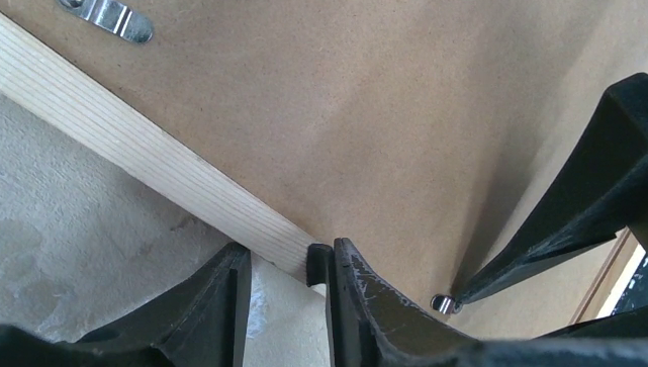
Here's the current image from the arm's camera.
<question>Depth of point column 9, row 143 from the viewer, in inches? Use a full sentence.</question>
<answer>The depth of point column 9, row 143 is 4.3 in.</answer>
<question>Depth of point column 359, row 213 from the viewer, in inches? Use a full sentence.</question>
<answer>The depth of point column 359, row 213 is 6.6 in.</answer>
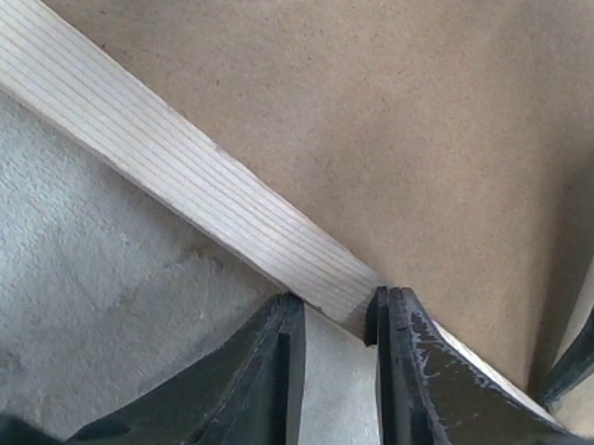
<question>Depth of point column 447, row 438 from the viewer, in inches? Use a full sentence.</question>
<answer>The depth of point column 447, row 438 is 2.7 in.</answer>
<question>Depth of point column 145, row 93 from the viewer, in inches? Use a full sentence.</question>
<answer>The depth of point column 145, row 93 is 4.8 in.</answer>
